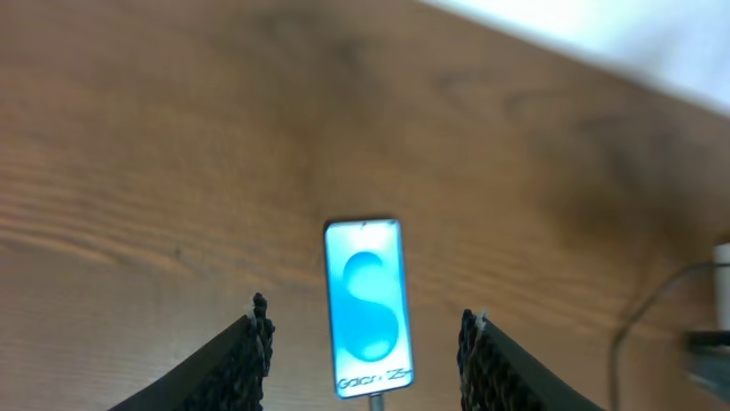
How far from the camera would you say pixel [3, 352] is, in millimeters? Maybe 273 mm.
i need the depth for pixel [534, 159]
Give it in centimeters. I'd estimate 44.0 cm.
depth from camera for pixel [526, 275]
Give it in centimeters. That's 41.3 cm.
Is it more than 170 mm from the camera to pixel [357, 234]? yes
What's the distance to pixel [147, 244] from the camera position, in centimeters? Pixel [147, 244] sits about 31.1 cm away.
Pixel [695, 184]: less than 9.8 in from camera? no
